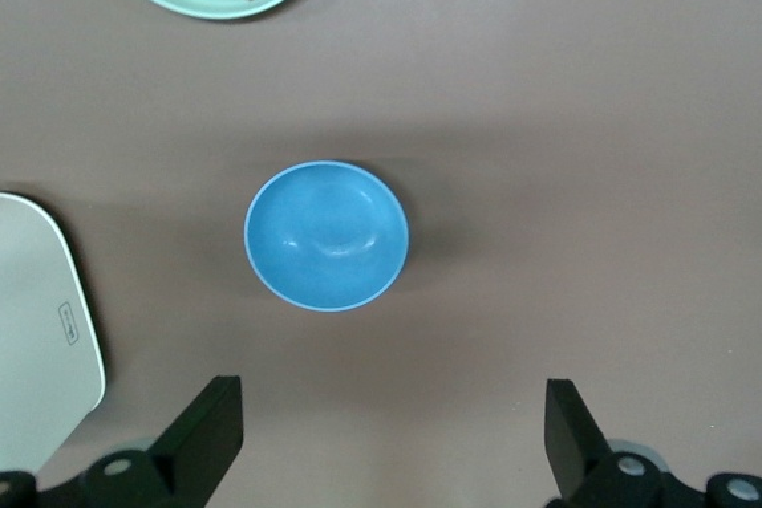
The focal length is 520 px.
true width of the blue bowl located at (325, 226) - 5.3 in
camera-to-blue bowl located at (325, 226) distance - 18.4 in
